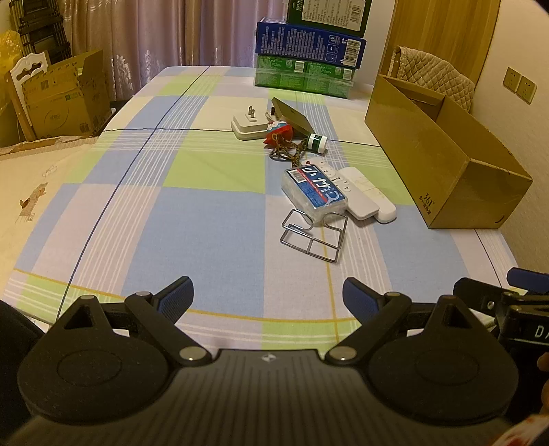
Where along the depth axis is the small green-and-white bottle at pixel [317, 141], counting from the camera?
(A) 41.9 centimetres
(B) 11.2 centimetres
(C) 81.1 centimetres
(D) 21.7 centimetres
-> A
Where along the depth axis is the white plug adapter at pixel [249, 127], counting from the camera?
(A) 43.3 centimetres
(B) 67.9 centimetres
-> A
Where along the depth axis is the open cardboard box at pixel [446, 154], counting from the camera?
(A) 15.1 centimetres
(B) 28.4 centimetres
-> B
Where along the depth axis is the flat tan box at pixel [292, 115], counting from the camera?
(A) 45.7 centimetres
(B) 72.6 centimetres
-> A
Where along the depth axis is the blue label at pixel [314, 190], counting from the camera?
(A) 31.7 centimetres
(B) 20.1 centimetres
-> A
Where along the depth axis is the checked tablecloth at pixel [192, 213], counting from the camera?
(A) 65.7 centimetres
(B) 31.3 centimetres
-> B
